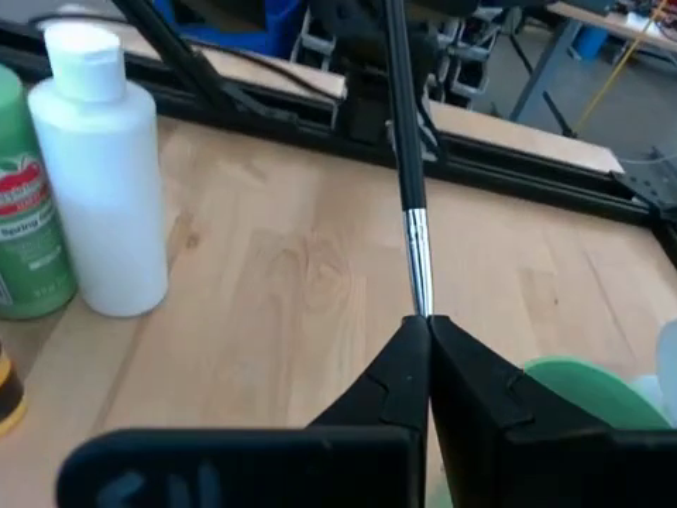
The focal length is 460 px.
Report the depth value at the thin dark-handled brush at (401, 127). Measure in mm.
Approximately 119 millimeters.
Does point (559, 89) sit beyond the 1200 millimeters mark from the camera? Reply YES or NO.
YES
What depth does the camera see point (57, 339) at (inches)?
The depth is 10.9 inches.
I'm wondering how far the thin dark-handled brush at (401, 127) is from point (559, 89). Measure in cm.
It's about 332.0 centimeters.
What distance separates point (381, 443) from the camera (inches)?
1.4 inches.
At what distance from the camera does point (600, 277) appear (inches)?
Around 16.8 inches.
